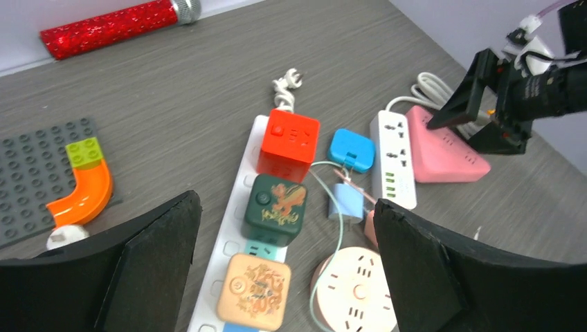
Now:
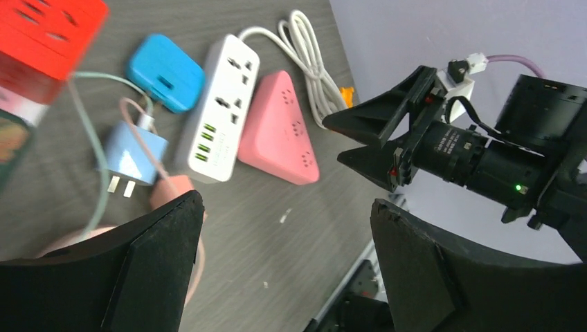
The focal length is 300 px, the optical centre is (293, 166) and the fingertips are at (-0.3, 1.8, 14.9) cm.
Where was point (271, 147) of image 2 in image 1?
[437, 163]
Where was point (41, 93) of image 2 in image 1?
[298, 177]
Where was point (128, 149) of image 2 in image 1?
[343, 198]
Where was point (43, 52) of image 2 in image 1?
[301, 153]
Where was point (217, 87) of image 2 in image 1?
[384, 146]
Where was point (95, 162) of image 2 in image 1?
[328, 212]
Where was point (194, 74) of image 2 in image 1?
[367, 144]
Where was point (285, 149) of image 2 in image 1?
[449, 159]
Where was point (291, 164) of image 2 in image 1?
[460, 167]
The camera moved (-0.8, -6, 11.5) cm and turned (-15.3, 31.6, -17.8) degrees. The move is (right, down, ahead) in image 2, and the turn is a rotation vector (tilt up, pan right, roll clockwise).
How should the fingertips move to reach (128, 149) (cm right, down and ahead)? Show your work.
In image 1: (343, 198)
Lens distortion: small
With the camera's turn undone = (343, 198) rotated by (15.3, -31.6, 17.8) degrees = (173, 103)
Parallax in y = 103 - 149 = -46 px
Pixels from centre = 103 - 166 = -63 px
Depth = (focal length * move down - pixels from centre * move ahead) / parallax = (300 * (-6) - (-63) * 11.5) / (-46) = (-1800 - (-724.5)) / (-46) = -1075.5 / (-46) = 23.4 cm
Right of the camera = (x - centre x) * depth / focal length = (128 - 293) * 23.4 / 300 = -12.9 cm
Down from the camera = (y - centre y) * depth / focal length = (149 - 166) * 23.4 / 300 = -1.3 cm
Offset = (right, down, depth) - fingertips = (-12.9, -1.3, 23.4) - (-0.3, 1.8, 14.9) = (-12.6, -3.1, 8.5) cm
Would closing now pinch that exact spot? no
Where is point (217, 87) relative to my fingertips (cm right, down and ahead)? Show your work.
In image 1: (384, 146)
Lens distortion: small
With the camera's turn undone = (384, 146) rotated by (15.3, -31.6, 17.8) degrees = (231, 66)
Parallax in y = 66 - 87 = -21 px
Pixels from centre = 66 - 166 = -100 px
Depth = (focal length * move down - pixels from centre * move ahead) / parallax = (300 * (-6) - (-100) * 11.5) / (-21) = (-1800 - (-1150)) / (-21) = -650 / (-21) = 31.0 cm
Right of the camera = (x - centre x) * depth / focal length = (217 - 293) * 31.0 / 300 = -7.9 cm
Down from the camera = (y - centre y) * depth / focal length = (87 - 166) * 31.0 / 300 = -8.2 cm
Offset = (right, down, depth) - fingertips = (-7.9, -8.2, 31.0) - (-0.3, 1.8, 14.9) = (-7.6, -10.0, 16.1) cm
Would closing now pinch that exact spot? no
